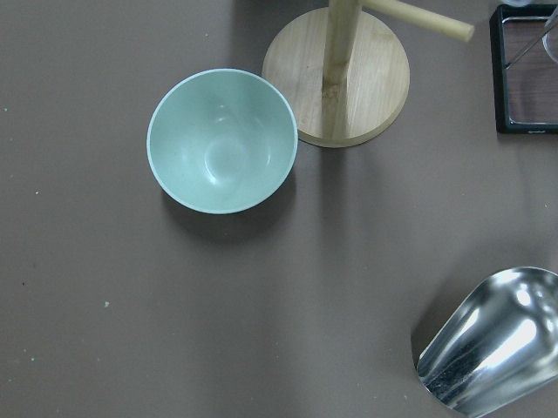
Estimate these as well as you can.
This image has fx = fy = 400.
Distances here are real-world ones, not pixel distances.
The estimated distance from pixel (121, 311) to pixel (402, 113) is 0.341 m.
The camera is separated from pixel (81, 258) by 0.402 m.
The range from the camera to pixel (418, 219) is 0.392 m.
